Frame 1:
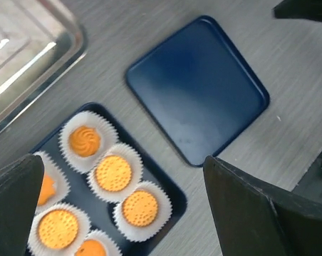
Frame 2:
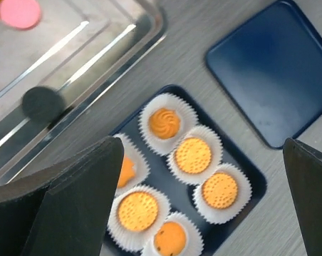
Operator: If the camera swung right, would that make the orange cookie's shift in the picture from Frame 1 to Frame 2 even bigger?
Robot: no
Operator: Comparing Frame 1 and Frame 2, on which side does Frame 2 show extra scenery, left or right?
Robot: left
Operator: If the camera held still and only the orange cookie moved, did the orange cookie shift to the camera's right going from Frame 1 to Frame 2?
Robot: yes
